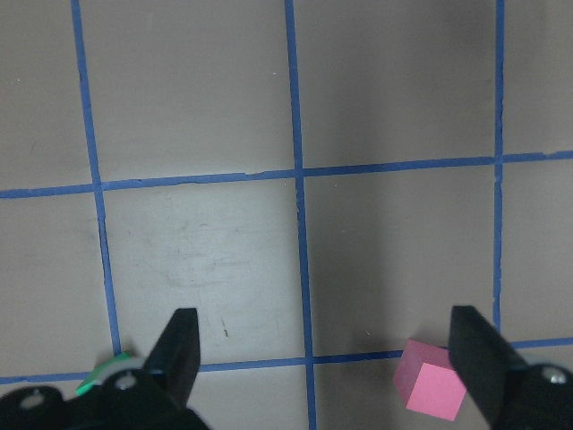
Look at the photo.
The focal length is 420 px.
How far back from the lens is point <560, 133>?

roughly 49.4 cm

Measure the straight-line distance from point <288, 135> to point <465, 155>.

roughly 20.9 cm

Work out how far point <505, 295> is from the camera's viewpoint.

roughly 52.1 cm

